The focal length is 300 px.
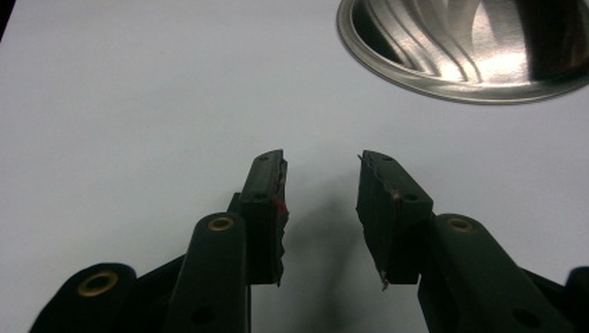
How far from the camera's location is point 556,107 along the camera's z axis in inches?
5.30

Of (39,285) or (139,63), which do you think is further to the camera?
(139,63)

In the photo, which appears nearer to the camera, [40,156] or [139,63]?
[40,156]

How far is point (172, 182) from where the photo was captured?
0.443 ft

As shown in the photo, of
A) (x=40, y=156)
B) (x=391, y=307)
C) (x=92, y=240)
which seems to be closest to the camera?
(x=391, y=307)

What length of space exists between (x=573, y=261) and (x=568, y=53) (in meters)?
0.11

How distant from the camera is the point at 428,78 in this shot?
5.87 inches

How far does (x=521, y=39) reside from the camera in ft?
0.51

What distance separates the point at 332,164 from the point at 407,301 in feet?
0.20

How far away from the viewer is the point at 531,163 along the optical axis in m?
0.12

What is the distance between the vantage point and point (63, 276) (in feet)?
0.38

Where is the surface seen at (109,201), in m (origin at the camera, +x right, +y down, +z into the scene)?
(-0.082, 0.015, 0.133)

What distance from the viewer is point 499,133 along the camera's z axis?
0.13m

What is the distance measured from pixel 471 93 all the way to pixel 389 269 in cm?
11.1

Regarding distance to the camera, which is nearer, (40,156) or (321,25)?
(40,156)

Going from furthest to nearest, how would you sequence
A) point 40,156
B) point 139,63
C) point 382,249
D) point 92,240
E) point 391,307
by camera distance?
point 139,63 → point 40,156 → point 92,240 → point 391,307 → point 382,249

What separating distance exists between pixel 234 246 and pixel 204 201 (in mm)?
71

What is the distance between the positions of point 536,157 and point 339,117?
83 mm

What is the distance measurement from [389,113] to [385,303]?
0.09m

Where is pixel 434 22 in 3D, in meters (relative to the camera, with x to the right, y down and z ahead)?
(0.079, -0.082, 0.170)

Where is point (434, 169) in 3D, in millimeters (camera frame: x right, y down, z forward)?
(58, 1, 124)

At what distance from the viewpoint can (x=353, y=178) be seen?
0.414 ft

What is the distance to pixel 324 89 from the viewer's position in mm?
157
